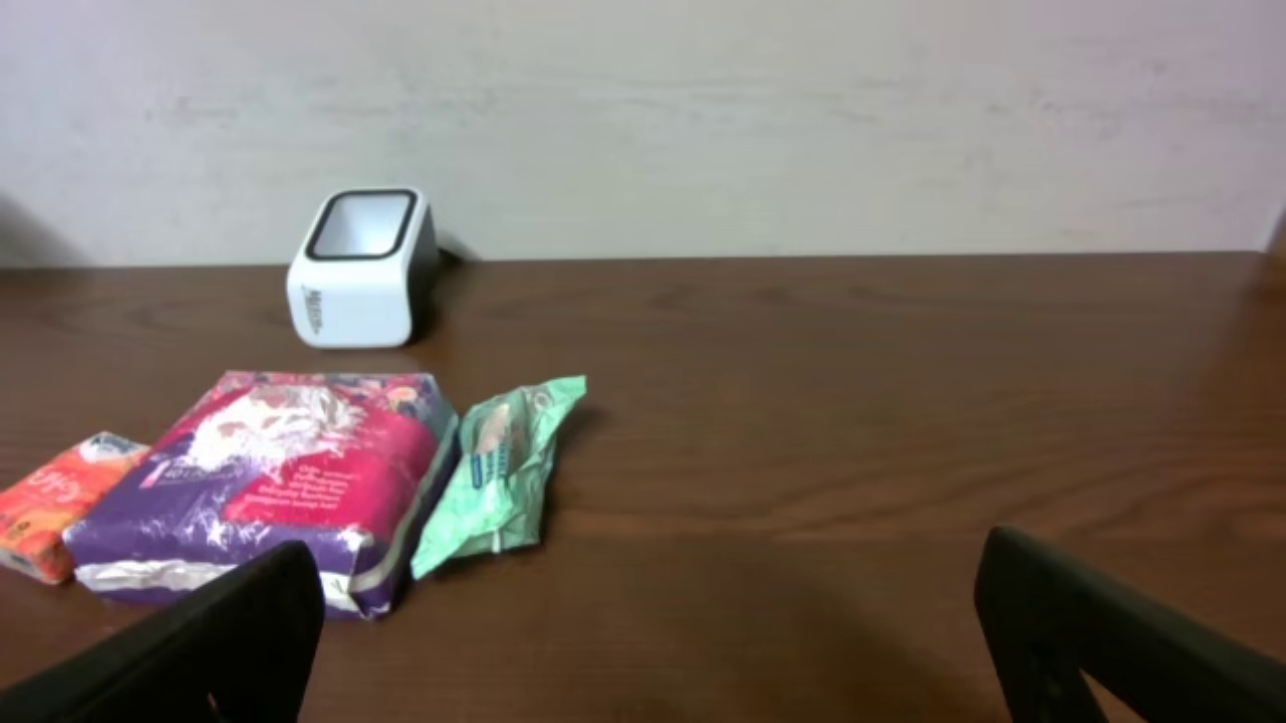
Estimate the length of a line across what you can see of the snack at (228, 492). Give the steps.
Real size ≈ 13.4 cm
Edges: (114, 491), (435, 495)
Size in the image = √((435 − 114)² + (495 − 491)²) = 321 px
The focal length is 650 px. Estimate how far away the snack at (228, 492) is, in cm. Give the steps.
Distance from the camera = focal length × real size / size in the image = 650 × 13.4 / 321 = 27.1 cm
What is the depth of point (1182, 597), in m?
0.278
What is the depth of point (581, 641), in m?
0.270
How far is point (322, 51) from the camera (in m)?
0.519
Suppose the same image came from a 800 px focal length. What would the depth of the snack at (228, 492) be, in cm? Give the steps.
Distance from the camera = focal length × real size / size in the image = 800 × 13.4 / 321 = 33.4 cm
